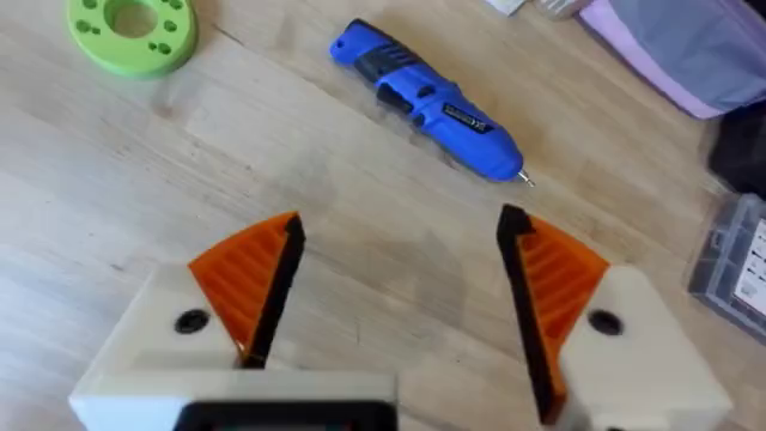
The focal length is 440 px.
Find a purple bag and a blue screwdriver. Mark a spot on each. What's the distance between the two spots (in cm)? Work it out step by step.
Purple bag: at (688, 48), depth ≈ 46.0 cm
Blue screwdriver: at (426, 101), depth ≈ 39.4 cm
Offset across the image ≈ 29.0 cm
Depth offset = 46.0 − 39.4 = 6.6 cm
Straight-line distance = √(offset across the image² + depth offset²) = √(29.0² + 6.6²) = 29.7 cm
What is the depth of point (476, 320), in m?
0.427
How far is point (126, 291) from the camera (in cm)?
35.0
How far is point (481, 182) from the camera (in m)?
0.445
